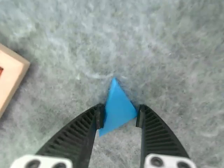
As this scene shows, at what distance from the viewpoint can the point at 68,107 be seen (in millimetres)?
116

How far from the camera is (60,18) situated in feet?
0.321

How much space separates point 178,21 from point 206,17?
1.8cm

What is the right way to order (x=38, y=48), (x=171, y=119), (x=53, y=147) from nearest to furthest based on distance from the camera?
(x=53, y=147) < (x=38, y=48) < (x=171, y=119)

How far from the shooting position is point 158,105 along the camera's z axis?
11.8cm

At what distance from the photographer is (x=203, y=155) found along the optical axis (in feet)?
0.442

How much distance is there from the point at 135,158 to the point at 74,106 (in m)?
0.069

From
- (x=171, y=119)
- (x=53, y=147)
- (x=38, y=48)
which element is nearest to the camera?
(x=53, y=147)

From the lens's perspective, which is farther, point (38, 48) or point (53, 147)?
point (38, 48)

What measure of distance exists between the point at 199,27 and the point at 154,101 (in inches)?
2.29

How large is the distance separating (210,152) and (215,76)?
0.221 ft

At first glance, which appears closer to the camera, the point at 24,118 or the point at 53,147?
the point at 53,147

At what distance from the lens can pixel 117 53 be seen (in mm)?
105

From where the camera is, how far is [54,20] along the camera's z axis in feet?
0.321

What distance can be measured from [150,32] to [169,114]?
63mm

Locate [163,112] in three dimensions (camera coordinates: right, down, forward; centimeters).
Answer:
(3.7, 2.1, 12.0)

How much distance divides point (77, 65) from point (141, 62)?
0.043 m

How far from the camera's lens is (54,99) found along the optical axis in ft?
0.372

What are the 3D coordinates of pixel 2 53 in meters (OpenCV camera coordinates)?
(-0.067, -0.018, 0.094)

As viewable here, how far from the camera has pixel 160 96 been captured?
116 mm

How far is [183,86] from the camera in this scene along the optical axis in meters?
0.115

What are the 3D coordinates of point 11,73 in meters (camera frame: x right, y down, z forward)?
(-0.064, -0.007, 0.098)

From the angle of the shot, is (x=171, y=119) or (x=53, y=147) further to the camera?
(x=171, y=119)
